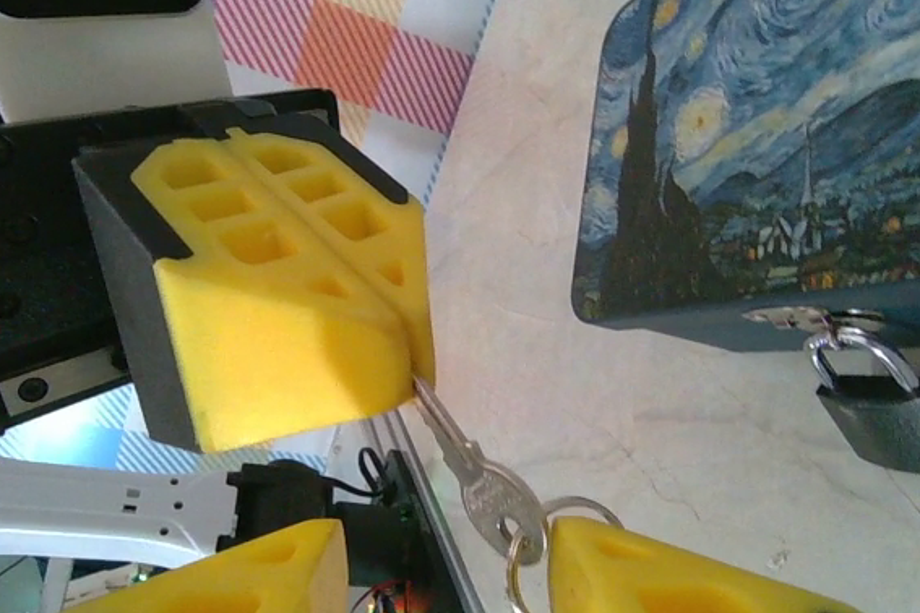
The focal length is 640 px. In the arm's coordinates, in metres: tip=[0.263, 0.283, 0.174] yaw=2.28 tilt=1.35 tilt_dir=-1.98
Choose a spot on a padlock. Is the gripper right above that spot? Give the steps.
Padlock: at (889, 419)
Going straight down, the gripper lands at: (481, 555)
Gap right in the image ≈ -0.002 m
Gap up in the image ≈ 0.049 m
Image right, in the arm's axes = (cos(yaw), sin(yaw)) = (cos(2.28), sin(2.28)) = (-0.651, 0.759)
Image up, in the arm's axes = (-sin(yaw), cos(yaw)) = (-0.759, -0.651)
Move = gap right · image right + gap up · image up = -0.002 · (-0.651, 0.759) + 0.049 · (-0.759, -0.651) = (-0.036, -0.033) m
Goal = tip + move = (0.263, 0.283) + (-0.036, -0.033) = (0.227, 0.250) m
Distance to move = √((-0.036)² + (-0.033)²) = 0.049 m
Lined up (within 0.02 m)? 0.049 ≥ 0.02, so no
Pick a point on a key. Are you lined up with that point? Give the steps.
Key: at (484, 495)
Going straight down, the gripper lands at: (481, 555)
Gap right in the image ≈ 0.006 m
Gap up in the image ≈ 0.007 m
Image right, in the arm's axes = (cos(yaw), sin(yaw)) = (cos(2.28), sin(2.28)) = (-0.651, 0.759)
Image up, in the arm's axes = (-sin(yaw), cos(yaw)) = (-0.759, -0.651)
Move = gap right · image right + gap up · image up = 0.006 · (-0.651, 0.759) + 0.007 · (-0.759, -0.651) = (-0.009, 0.000) m
Goal = tip + move = (0.263, 0.283) + (-0.009, 0.000) = (0.254, 0.283) m
Distance to move = √((-0.009)² + 0.000²) = 0.009 m
Lined up (within 0.02 m)? 0.009 < 0.02, so yes
